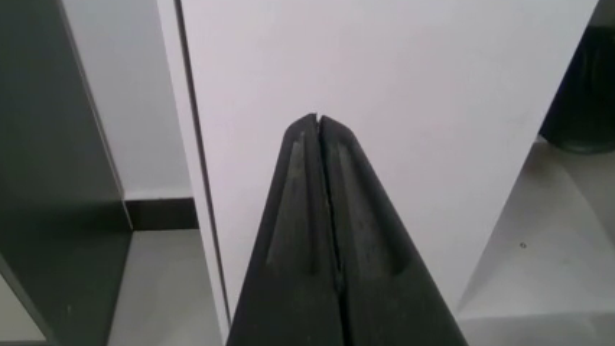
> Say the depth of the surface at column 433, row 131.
Around 333 mm.
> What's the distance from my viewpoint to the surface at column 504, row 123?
Around 334 mm.
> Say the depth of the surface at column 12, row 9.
Roughly 408 mm.
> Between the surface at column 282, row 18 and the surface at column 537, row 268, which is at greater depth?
Probably the surface at column 537, row 268.
